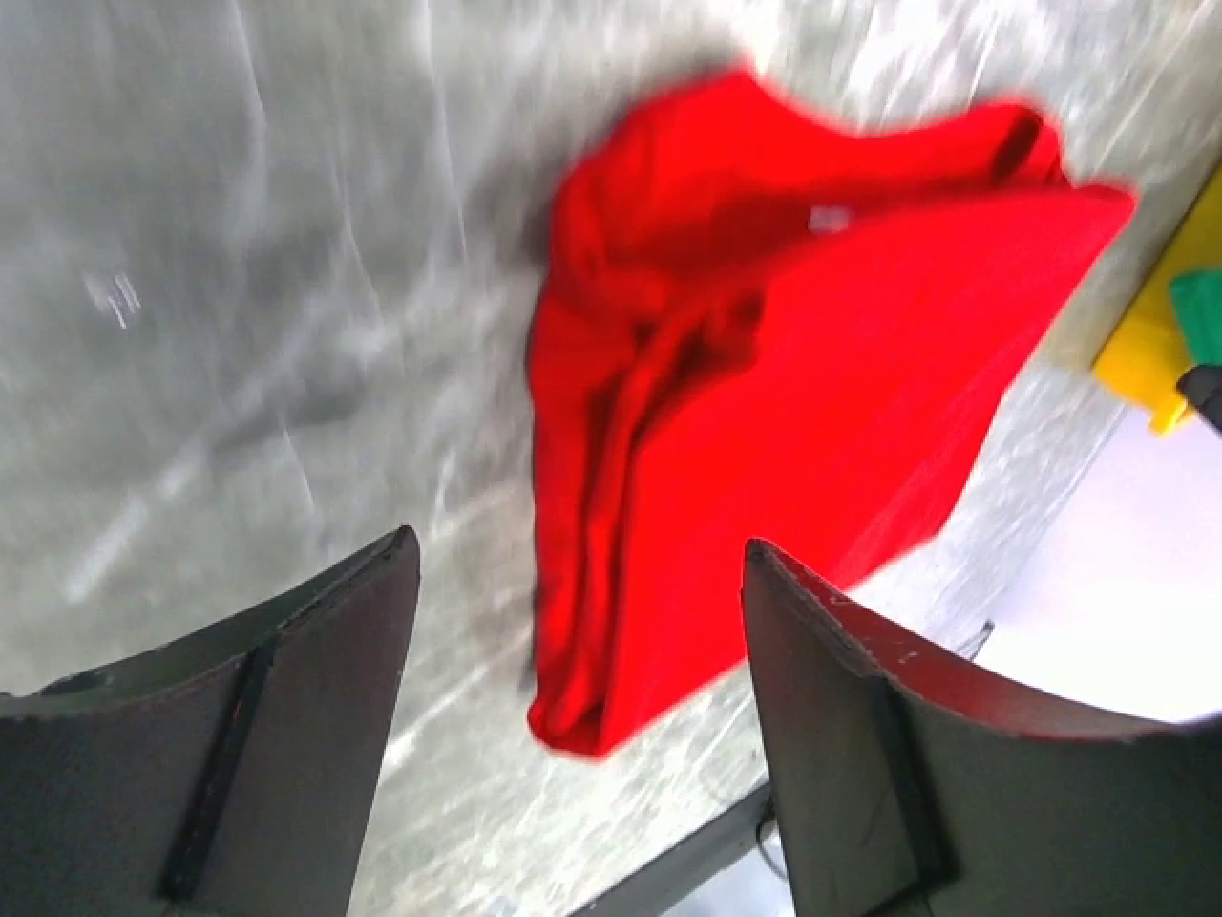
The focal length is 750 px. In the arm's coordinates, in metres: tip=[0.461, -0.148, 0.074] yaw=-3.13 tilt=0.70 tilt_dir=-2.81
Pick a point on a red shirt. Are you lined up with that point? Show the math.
Red shirt: at (802, 344)
Going straight down, the gripper lands at: (438, 416)
Error right in the picture ≈ 0.086 m
Error up in the picture ≈ 0.008 m
Picture right, in the arm's axes = (cos(yaw), sin(yaw)) = (cos(-3.13), sin(-3.13)) = (-1.000, -0.012)
Picture up, in the arm's axes = (-sin(yaw), cos(yaw)) = (0.012, -1.000)
Move = error right × picture right + error up × picture up = 0.086 × (-1.000, -0.012) + 0.008 × (0.012, -1.000) = (-0.086, -0.009) m
Goal = tip + move = (0.461, -0.148) + (-0.086, -0.009) = (0.375, -0.157) m
Length of the move = √((-0.086)² + (-0.009)²) = 0.086 m
Lined up (within 0.02 m)? 0.086 ≥ 0.02, so no
